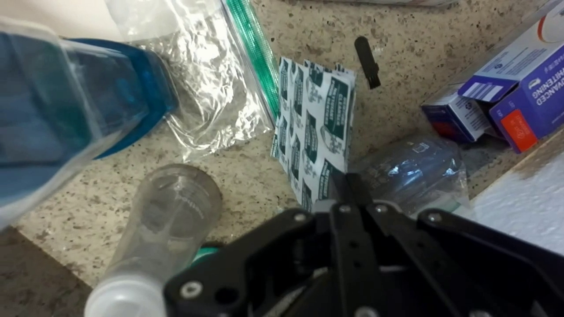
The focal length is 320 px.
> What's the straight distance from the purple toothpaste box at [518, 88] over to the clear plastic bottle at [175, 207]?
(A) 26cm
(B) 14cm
(A) 26cm
